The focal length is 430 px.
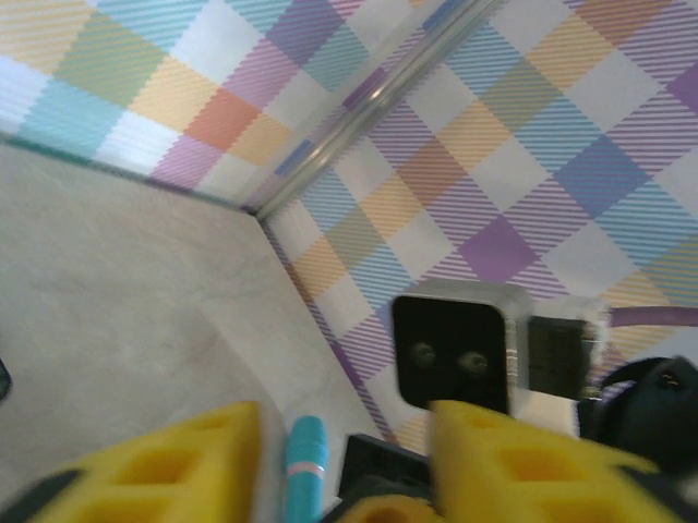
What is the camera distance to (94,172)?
52.7 centimetres

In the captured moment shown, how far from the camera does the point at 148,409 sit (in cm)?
37.4

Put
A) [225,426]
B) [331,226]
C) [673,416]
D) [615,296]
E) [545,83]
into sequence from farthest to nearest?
1. [331,226]
2. [545,83]
3. [615,296]
4. [673,416]
5. [225,426]

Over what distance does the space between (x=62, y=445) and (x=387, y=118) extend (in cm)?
66.0

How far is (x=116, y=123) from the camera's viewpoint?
0.53 m

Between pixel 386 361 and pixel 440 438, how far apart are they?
653mm

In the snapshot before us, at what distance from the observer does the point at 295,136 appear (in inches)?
29.17

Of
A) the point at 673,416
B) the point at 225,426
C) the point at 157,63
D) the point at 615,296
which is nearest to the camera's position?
the point at 225,426

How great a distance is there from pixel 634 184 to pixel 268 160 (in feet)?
1.84

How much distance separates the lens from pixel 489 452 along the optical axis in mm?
68

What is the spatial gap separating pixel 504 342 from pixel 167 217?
548mm

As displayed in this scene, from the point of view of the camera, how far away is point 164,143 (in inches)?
23.39

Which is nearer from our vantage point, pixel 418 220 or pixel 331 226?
pixel 418 220

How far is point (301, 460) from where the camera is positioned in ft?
1.42

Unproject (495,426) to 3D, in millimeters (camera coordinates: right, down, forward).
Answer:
(28, 29, 77)

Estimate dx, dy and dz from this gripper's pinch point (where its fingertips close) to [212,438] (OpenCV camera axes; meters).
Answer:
(-0.023, -0.005, -0.020)

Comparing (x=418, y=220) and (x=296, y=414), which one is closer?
(x=296, y=414)

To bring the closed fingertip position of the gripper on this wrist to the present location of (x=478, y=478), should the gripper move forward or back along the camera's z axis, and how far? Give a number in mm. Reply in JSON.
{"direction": "back", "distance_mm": 30}

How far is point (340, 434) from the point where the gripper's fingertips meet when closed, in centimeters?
51.3

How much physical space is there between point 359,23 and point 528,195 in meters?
0.35

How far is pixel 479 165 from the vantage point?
26.78 inches

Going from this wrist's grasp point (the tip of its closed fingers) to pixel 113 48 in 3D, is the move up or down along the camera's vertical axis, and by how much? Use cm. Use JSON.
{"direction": "up", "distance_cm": 26.7}

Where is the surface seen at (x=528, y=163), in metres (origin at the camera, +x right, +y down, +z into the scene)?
(0.281, -0.150, 0.646)

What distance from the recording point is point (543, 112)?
642mm

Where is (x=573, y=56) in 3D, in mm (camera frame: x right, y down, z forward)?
(341, -307, 628)

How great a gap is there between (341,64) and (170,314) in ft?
1.49

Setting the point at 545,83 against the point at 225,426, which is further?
the point at 545,83
